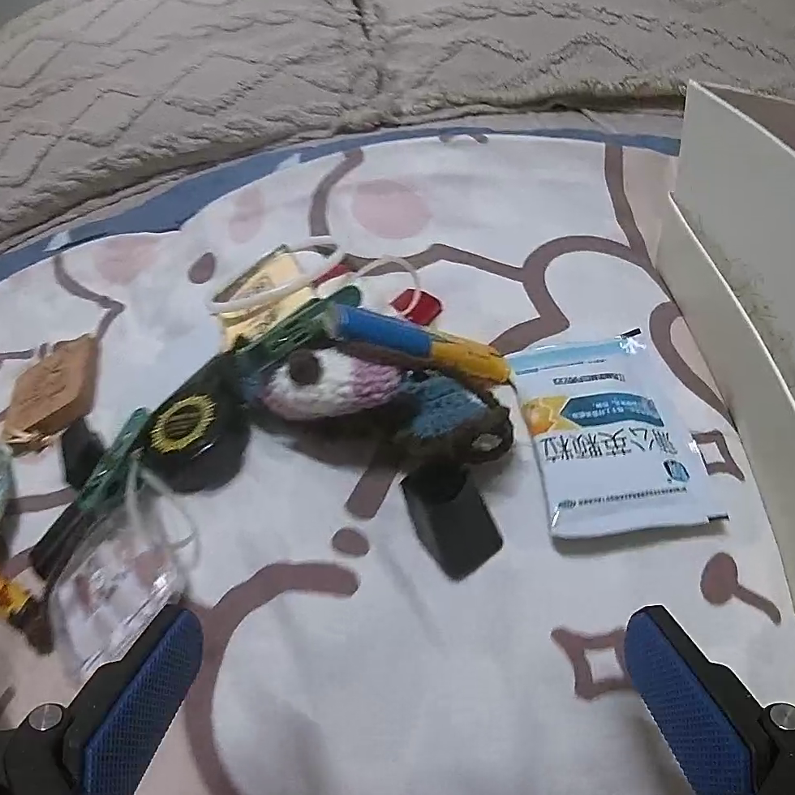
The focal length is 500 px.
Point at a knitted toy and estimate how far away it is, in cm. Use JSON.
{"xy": [363, 394], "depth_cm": 16.1}
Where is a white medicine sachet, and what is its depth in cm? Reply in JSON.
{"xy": [615, 451], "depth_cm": 17.2}
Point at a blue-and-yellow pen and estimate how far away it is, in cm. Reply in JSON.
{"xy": [420, 341], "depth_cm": 18.1}
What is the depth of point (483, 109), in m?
0.407
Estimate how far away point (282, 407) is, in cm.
17.6
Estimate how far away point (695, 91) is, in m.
0.149
